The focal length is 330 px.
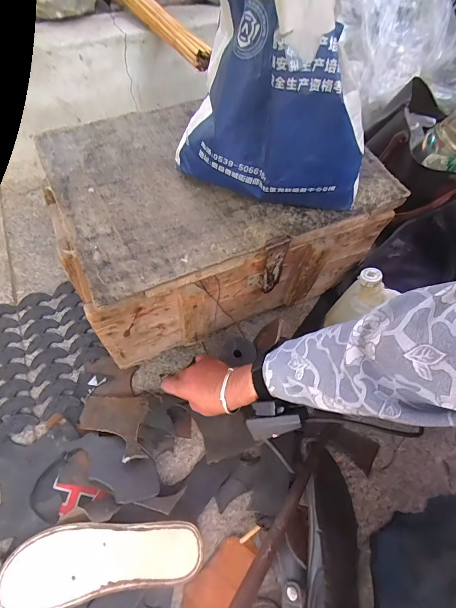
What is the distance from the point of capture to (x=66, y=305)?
24.09 inches

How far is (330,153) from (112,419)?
0.473m

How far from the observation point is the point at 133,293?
0.378m

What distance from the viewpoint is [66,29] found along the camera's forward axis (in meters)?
0.648

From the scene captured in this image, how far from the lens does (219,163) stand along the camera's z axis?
1.390 ft

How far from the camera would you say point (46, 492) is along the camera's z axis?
17.98 inches

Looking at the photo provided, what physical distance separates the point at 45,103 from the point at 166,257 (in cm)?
55.7

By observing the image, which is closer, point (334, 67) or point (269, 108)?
point (334, 67)

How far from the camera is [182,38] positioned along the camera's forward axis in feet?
2.016

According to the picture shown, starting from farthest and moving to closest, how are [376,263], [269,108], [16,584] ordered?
[376,263], [16,584], [269,108]

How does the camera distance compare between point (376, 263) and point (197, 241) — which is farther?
point (376, 263)

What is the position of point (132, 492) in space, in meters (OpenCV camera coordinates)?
(-0.128, 0.254, 0.443)

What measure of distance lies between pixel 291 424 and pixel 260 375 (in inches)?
2.50

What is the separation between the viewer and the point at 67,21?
65.8 centimetres

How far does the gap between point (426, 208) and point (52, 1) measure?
31.25 inches

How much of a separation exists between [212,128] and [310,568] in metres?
0.531

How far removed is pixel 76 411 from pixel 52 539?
0.538 feet

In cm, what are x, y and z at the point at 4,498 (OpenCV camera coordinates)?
(-30.8, 26.8, 45.3)

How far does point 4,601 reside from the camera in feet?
1.248

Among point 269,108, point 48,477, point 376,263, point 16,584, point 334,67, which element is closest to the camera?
point 334,67

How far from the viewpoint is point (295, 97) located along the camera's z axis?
0.326 m

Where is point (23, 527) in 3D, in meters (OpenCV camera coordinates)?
(-0.269, 0.295, 0.434)
